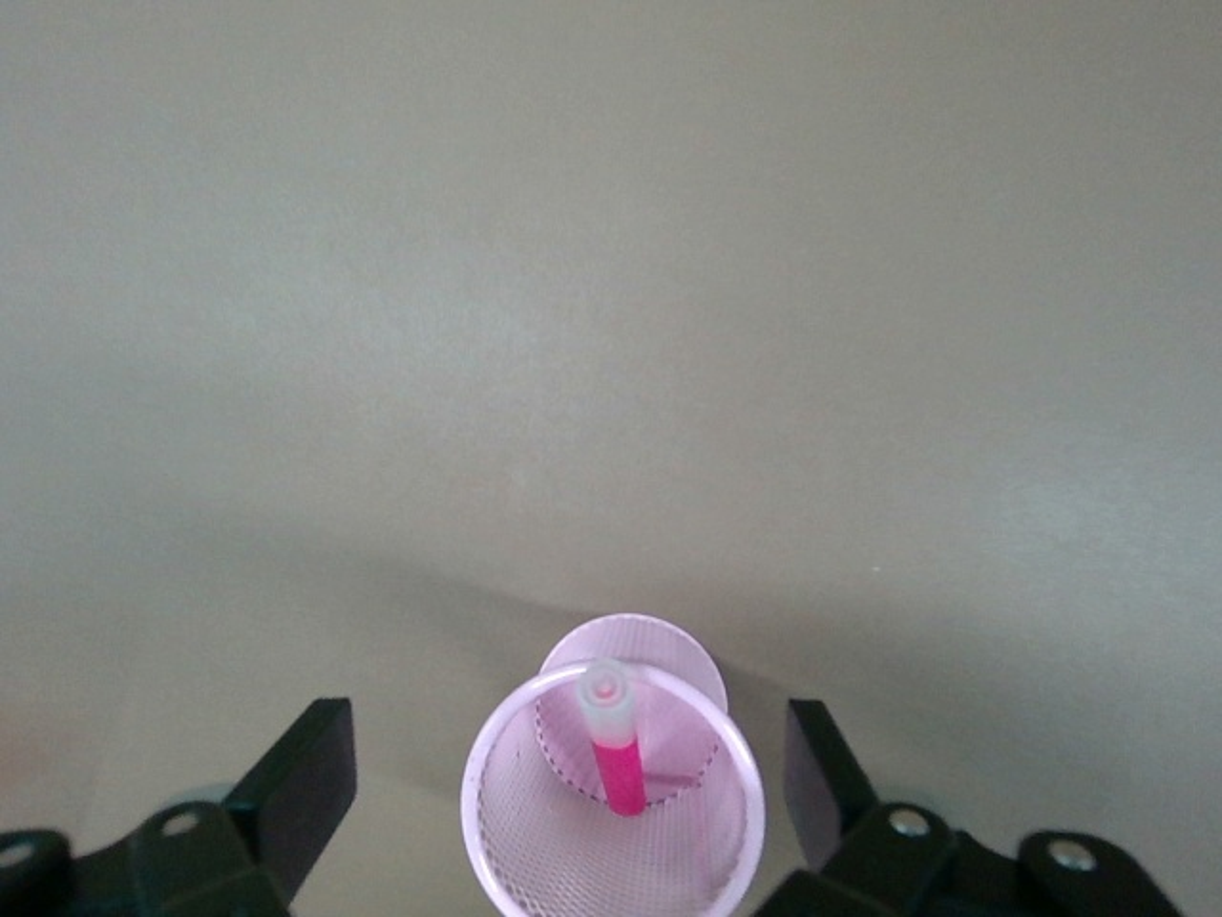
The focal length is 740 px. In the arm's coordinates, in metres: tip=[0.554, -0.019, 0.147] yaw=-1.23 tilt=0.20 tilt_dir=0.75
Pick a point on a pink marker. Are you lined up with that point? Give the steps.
Pink marker: at (615, 753)
Going straight down, the gripper lands at: (587, 712)
Error right in the picture ~ 0.005 m
Error up in the picture ~ -0.018 m
Picture right, in the arm's axes = (cos(yaw), sin(yaw)) = (cos(-1.23), sin(-1.23)) = (0.334, -0.942)
Picture up, in the arm's axes = (-sin(yaw), cos(yaw)) = (0.942, 0.334)
Move = error right * picture right + error up * picture up = 0.005 * (0.334, -0.942) + (-0.018) * (0.942, 0.334) = (-0.015, -0.011) m
Goal = tip + move = (0.554, -0.019) + (-0.015, -0.011) = (0.539, -0.030) m
Length of the move = sqrt((-0.015)**2 + (-0.011)**2) = 0.019 m
Lined up (within 0.02 m)? 0.019 < 0.02, so yes
